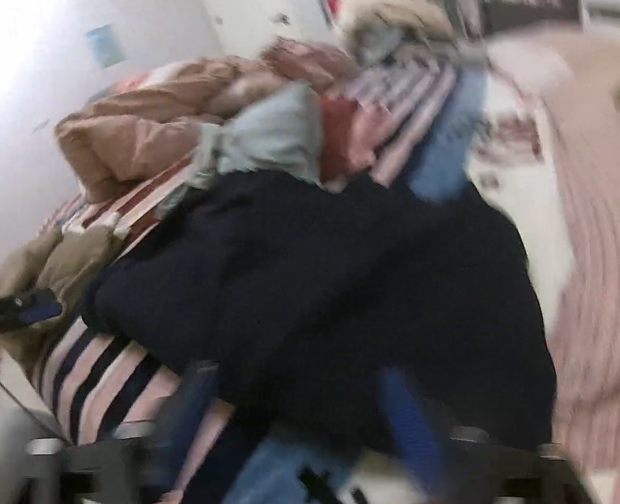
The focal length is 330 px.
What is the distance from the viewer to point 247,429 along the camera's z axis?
19.8 centimetres

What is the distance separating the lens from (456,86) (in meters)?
0.738

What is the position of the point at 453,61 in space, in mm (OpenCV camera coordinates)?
(504, -682, 921)

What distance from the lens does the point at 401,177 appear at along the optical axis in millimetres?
418

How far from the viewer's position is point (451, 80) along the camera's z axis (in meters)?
0.797

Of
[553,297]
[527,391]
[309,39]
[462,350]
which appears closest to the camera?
[527,391]

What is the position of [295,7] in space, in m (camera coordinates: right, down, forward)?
(-0.112, -2.423, 2.532)

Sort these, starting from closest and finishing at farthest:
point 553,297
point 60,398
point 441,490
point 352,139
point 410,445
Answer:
point 441,490
point 410,445
point 553,297
point 60,398
point 352,139

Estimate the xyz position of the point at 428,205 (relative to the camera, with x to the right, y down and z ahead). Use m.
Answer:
(0.113, -0.046, 0.295)

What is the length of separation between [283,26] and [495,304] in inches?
136.86

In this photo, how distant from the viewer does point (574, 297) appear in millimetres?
181

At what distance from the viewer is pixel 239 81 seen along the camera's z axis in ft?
3.440

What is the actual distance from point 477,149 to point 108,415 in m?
0.568

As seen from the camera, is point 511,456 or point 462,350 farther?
point 462,350

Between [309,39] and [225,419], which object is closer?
[225,419]

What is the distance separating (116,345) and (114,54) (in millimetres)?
2966

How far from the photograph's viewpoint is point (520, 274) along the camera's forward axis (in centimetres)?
20.1

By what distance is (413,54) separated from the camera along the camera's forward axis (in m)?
1.530

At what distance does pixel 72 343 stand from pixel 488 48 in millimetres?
1368

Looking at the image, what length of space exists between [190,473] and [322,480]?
95mm

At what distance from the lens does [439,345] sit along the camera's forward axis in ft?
0.582

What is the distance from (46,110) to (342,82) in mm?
2212

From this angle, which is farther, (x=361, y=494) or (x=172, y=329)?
(x=172, y=329)
